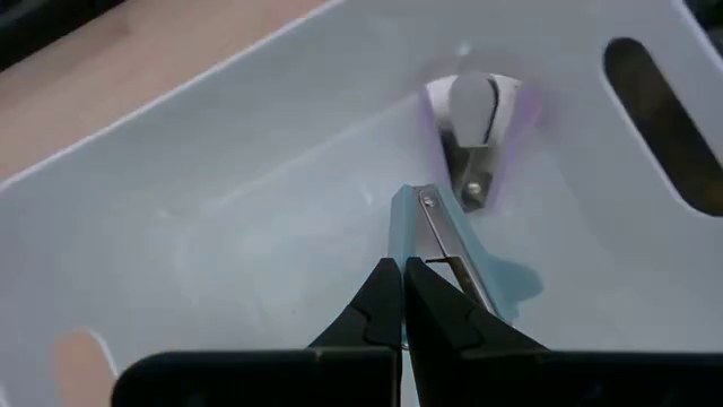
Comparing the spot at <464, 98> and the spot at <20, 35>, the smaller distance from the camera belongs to the spot at <464, 98>.
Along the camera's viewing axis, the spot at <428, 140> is 6.6 inches out.
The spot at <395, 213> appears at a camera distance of 5.2 inches.
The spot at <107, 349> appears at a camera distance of 7.0 inches.
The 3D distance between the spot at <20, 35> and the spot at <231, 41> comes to 4.3 inches.
